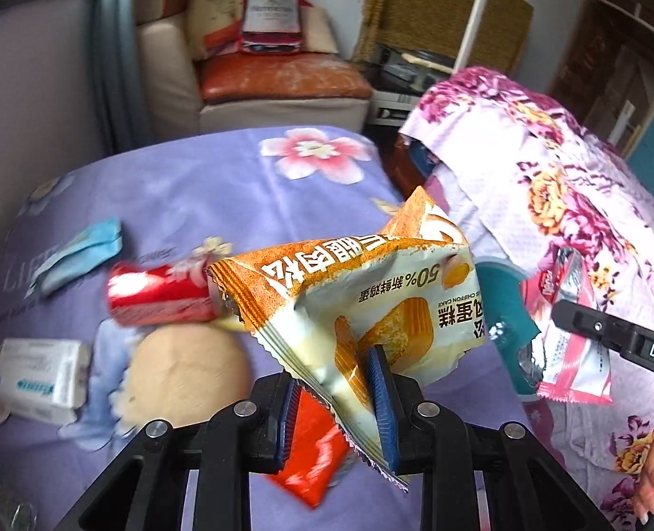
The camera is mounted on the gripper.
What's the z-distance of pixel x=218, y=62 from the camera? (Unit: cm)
91.2 centimeters
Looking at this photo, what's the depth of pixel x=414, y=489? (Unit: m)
0.170 meters
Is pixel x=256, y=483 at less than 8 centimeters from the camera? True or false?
false
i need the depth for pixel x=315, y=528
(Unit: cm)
14.5 centimeters
